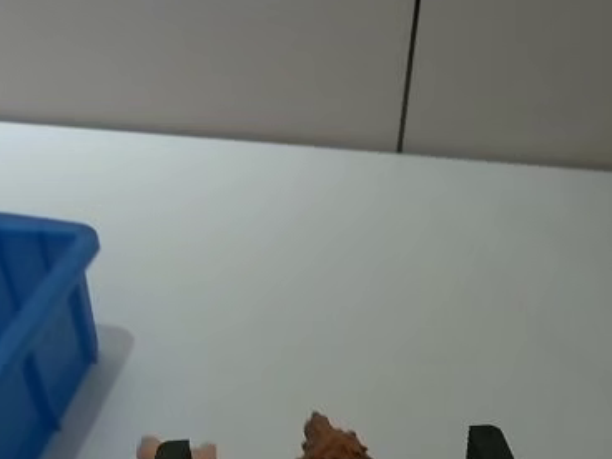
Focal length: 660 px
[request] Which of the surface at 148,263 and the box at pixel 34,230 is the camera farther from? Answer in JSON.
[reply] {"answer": "surface at 148,263"}
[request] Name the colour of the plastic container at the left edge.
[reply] The container is blue.
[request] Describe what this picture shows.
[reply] A white tabletop against a pale panelled wall, with part of a blue plastic bin at the left and a bumpy brown object between dark gripper tips at the bottom edge.
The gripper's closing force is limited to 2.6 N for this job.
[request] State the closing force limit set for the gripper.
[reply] 2.6 N
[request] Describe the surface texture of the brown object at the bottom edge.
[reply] Rough and bumpy
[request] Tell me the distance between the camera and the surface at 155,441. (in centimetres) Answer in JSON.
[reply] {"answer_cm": 29.6}
